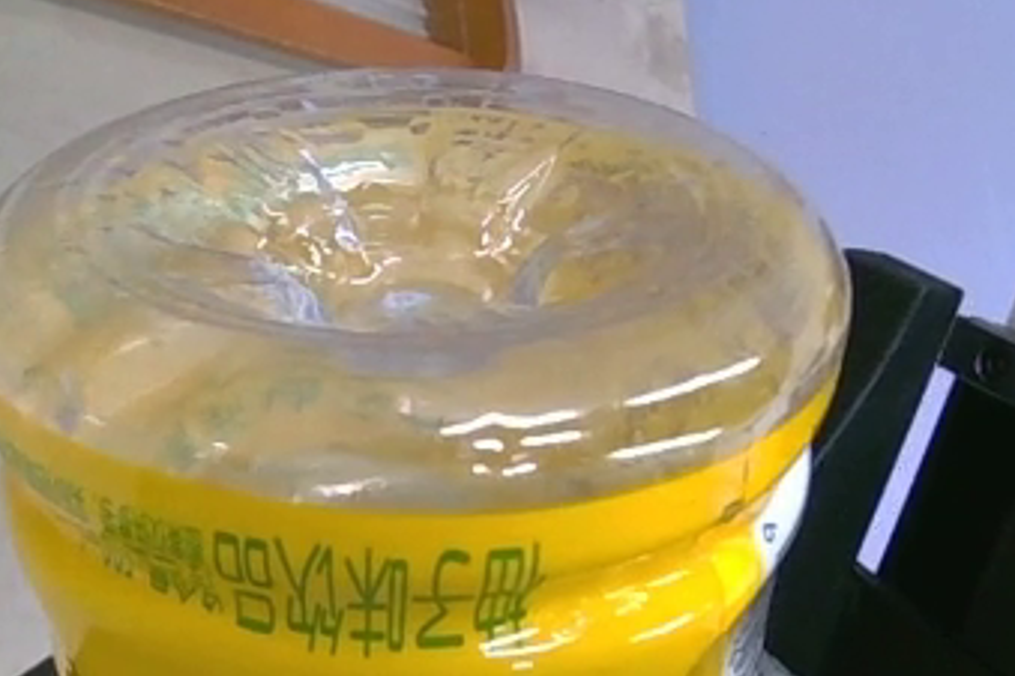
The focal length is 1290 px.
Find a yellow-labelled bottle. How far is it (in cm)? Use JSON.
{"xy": [312, 605], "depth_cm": 8.1}
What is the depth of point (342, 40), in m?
0.48
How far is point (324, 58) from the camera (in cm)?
47.9
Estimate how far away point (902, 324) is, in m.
0.19
